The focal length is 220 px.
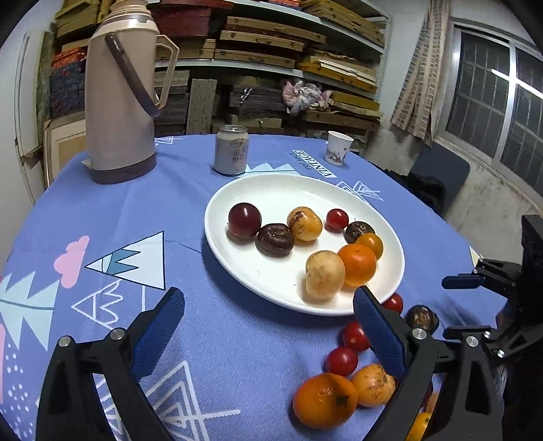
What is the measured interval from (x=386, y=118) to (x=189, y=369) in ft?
6.522

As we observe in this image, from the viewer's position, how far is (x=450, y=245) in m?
0.336

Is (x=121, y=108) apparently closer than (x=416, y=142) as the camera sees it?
Yes

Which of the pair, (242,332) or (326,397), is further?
(242,332)

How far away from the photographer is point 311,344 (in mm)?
167

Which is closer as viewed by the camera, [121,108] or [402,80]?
[121,108]

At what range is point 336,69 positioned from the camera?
3.976 ft

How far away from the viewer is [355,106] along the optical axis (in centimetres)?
139.5

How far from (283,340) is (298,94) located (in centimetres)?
145.7

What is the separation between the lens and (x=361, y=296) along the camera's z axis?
0.332ft

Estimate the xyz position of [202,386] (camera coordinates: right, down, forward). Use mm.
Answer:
(-52, 124, 121)

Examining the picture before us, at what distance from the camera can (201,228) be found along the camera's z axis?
27.0 cm

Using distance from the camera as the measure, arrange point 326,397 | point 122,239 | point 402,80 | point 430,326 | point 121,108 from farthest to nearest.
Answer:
point 402,80, point 121,108, point 122,239, point 430,326, point 326,397

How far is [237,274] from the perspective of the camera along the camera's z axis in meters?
0.176

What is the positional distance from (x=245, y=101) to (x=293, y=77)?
0.395 meters

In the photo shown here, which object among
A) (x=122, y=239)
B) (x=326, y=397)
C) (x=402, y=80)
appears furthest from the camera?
(x=402, y=80)

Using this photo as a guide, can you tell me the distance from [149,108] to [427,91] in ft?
5.216

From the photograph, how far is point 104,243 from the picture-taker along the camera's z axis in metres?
0.212

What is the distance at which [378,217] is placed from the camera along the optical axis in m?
0.307

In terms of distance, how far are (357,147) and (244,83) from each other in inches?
40.45

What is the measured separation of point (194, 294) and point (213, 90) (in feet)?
4.385

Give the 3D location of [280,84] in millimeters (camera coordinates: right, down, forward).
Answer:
(63, -957, 1311)

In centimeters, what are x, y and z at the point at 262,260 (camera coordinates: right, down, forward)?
(-1.0, 4.3, 23.2)
